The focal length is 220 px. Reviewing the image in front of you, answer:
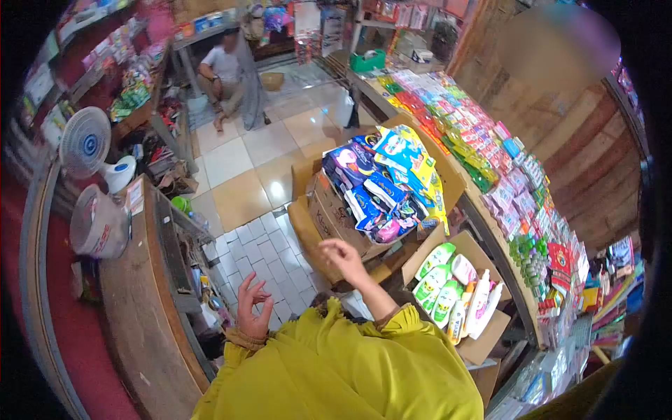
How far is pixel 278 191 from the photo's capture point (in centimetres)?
256.9

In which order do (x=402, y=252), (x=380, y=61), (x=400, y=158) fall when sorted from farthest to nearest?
(x=380, y=61), (x=402, y=252), (x=400, y=158)

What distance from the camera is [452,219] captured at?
134.7 cm

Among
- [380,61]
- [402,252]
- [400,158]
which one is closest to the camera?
[400,158]

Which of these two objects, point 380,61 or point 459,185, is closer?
point 459,185

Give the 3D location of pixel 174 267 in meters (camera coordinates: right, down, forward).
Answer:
(-0.570, 0.217, 0.633)

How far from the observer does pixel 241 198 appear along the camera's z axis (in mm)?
1490

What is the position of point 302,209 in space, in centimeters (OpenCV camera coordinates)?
(-11.7, -0.3, 102.0)

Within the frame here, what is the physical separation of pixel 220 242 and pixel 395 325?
4.342 feet

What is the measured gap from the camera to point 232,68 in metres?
1.45

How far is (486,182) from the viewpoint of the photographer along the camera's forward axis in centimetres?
71.7

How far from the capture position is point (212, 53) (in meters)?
1.40

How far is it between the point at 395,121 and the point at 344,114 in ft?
1.44

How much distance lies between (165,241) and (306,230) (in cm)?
62.9

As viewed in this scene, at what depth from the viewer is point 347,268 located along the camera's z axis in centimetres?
44.0

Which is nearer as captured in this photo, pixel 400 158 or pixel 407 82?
pixel 400 158

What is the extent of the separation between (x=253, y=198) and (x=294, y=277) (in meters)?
0.63

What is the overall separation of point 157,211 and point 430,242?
3.503ft

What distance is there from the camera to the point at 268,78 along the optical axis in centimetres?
172.1

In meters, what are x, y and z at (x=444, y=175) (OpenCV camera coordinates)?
(0.463, -0.136, 0.754)

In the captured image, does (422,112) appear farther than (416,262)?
Yes

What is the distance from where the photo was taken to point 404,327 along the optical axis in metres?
0.37

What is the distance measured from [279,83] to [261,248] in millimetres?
1578
